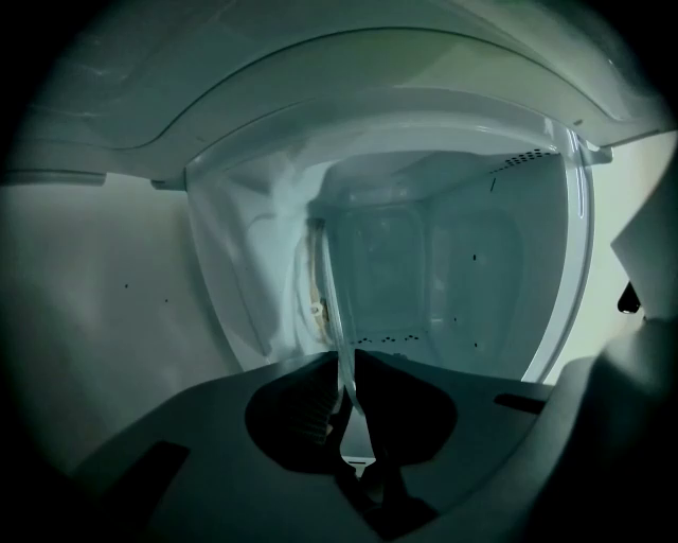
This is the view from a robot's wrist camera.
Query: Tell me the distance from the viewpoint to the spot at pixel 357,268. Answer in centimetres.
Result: 24.5
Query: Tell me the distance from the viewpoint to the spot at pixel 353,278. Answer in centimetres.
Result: 24.6
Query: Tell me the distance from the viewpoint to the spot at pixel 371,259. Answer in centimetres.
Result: 24.6
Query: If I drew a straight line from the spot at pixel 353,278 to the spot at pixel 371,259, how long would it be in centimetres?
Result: 4.1
